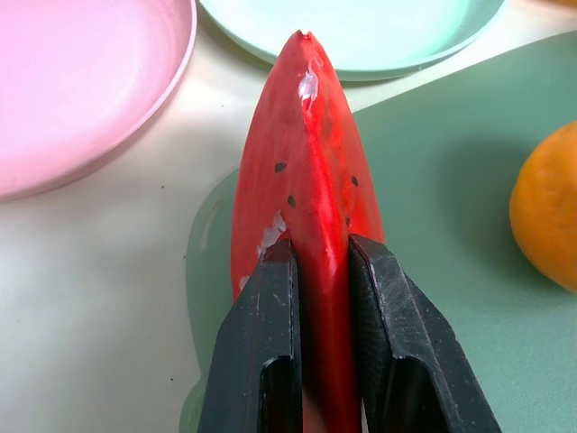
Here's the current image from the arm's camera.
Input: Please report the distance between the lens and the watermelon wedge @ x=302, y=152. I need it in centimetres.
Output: 8.3
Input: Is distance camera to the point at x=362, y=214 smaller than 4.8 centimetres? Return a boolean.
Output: false
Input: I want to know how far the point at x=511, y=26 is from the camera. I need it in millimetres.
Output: 239
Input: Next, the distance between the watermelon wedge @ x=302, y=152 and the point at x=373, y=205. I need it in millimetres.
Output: 49
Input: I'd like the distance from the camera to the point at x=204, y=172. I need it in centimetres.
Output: 19.1
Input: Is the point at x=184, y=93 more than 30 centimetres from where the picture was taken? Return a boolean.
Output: false
